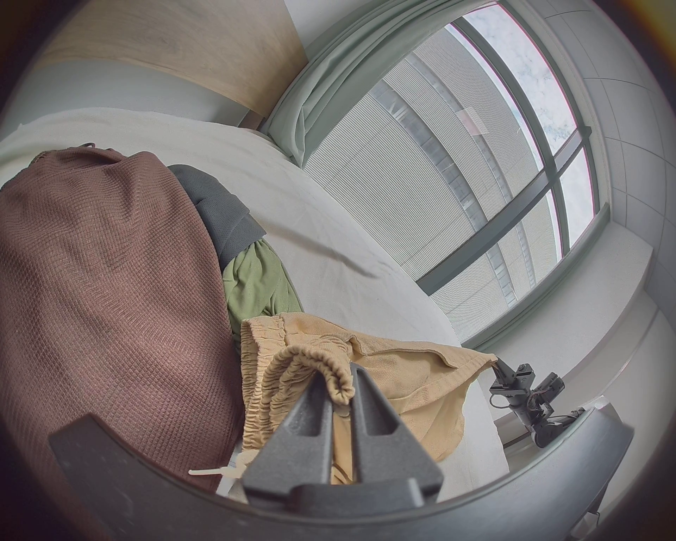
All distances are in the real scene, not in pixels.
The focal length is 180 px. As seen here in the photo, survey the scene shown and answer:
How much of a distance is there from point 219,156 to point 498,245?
1.756 metres

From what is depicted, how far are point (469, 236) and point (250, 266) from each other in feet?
5.066

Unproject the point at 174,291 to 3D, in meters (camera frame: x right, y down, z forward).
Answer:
(-0.113, 0.014, 0.099)

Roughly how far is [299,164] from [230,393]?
1.024 m

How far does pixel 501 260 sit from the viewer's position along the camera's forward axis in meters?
1.213

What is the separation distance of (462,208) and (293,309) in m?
1.386

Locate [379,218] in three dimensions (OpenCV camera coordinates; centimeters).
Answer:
(26.7, -34.8, 114.6)

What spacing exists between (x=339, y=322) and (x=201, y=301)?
0.203 m

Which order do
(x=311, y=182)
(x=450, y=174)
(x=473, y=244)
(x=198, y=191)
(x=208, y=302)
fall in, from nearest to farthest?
(x=208, y=302), (x=198, y=191), (x=311, y=182), (x=450, y=174), (x=473, y=244)

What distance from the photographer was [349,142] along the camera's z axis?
0.914 metres

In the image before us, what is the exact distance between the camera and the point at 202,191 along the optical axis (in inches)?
6.09

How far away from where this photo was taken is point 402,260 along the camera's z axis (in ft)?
4.315

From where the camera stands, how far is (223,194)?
0.597 feet

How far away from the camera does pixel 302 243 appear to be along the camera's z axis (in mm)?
353

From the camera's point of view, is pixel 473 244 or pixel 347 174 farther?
pixel 473 244

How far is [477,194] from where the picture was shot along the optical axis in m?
1.034

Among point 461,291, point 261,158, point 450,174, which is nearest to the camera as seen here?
point 261,158

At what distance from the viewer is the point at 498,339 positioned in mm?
1416

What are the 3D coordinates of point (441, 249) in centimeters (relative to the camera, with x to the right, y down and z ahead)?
(78.7, -17.1, 126.9)

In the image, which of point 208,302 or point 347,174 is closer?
point 208,302

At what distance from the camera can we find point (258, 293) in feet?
0.529

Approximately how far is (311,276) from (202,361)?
218mm

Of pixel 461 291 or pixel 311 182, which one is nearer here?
pixel 311 182
